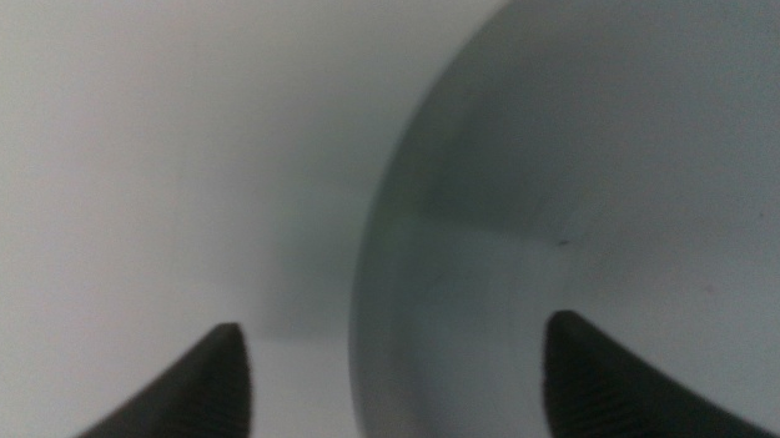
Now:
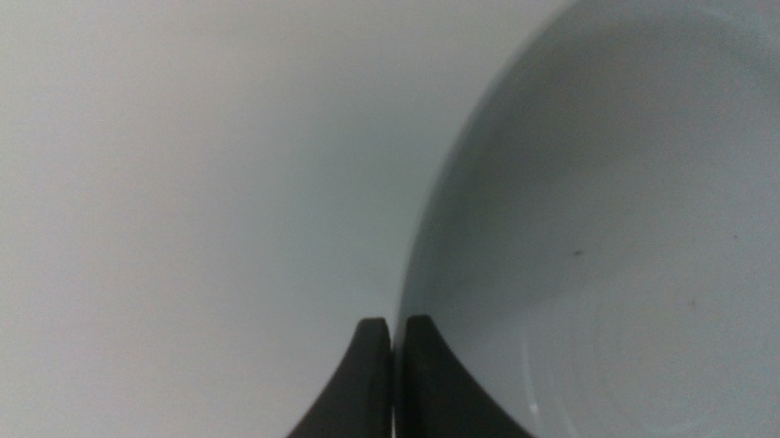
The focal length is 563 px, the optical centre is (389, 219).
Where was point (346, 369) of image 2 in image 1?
on the gripper
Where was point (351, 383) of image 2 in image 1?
on the gripper
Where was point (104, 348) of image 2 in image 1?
out of view
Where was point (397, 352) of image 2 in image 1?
on the gripper
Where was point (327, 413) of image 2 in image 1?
on the gripper
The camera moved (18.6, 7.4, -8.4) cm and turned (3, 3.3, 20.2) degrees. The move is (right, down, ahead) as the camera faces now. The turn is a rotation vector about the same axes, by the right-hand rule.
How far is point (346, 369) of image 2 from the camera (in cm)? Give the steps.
Same point in image 1: it moves with the camera, so can't triangulate
Depth by eye ≈ 9.3 cm
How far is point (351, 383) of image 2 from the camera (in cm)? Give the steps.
Same point in image 1: it moves with the camera, so can't triangulate
Depth by eye ≈ 8.9 cm
